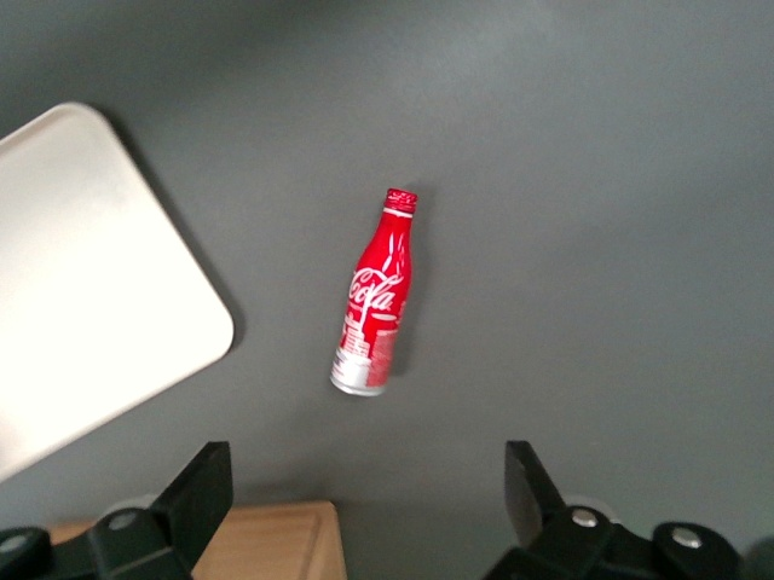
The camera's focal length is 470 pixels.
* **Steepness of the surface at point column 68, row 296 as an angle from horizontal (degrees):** 0 deg
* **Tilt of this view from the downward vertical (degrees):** 10 deg
